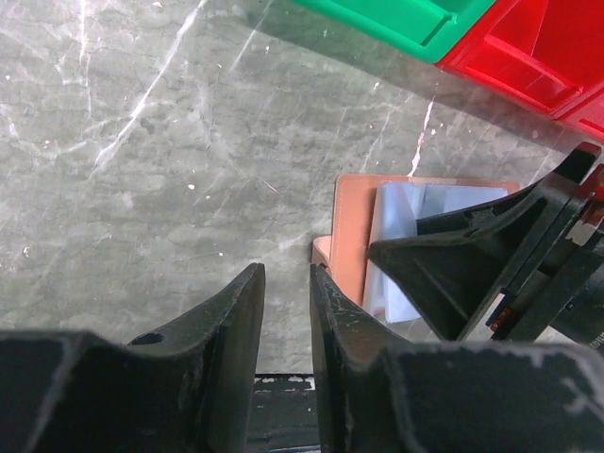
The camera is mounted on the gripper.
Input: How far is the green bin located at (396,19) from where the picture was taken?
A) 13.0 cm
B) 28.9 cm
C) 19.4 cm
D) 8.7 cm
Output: C
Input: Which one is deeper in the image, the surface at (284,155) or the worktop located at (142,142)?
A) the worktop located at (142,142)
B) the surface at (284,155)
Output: B
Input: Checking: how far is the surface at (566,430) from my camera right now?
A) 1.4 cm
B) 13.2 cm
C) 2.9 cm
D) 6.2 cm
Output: C
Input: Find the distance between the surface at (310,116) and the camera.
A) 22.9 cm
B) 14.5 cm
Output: A
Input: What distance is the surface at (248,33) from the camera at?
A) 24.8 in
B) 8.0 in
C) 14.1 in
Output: B
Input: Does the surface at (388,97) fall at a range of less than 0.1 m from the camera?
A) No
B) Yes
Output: A
